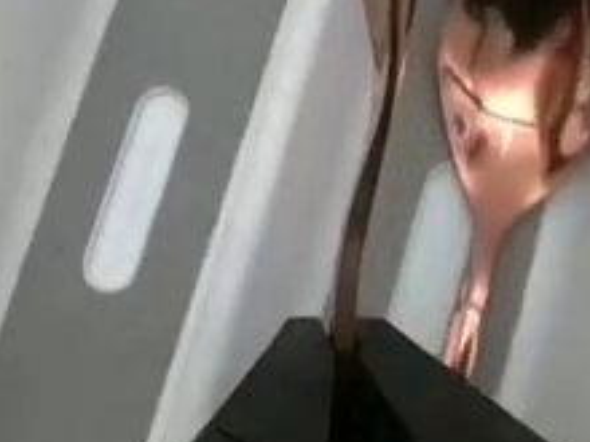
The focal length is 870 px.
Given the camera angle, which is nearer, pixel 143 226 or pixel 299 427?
pixel 299 427

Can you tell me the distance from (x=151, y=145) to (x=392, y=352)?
0.092 m

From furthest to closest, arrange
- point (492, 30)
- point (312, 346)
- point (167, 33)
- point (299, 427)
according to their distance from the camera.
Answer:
1. point (167, 33)
2. point (492, 30)
3. point (312, 346)
4. point (299, 427)

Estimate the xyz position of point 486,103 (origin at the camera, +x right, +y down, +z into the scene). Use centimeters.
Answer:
(3.4, -2.1, 15.5)

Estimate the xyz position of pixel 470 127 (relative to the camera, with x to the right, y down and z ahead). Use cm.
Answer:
(3.1, -1.7, 15.6)

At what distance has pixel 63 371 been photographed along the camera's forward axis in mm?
165

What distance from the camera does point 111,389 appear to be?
164 mm

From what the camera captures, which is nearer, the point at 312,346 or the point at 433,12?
the point at 312,346

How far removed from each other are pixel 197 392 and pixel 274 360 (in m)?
0.075

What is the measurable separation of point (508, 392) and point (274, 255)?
1.91 inches

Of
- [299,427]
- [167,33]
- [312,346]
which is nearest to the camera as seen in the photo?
[299,427]

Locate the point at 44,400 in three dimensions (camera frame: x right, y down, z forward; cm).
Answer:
(-4.8, 3.4, 16.4)

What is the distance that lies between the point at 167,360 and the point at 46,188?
0.138 ft

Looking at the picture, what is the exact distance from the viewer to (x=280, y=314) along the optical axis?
0.163 m

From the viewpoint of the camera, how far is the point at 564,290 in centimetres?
15.7

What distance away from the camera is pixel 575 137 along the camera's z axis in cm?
15.4

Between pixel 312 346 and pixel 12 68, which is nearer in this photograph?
pixel 312 346

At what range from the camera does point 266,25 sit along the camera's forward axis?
6.92 inches

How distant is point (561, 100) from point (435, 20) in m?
0.032

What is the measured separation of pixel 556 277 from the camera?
6.25 inches

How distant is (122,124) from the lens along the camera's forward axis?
6.82 inches

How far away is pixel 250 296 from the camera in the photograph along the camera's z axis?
163mm
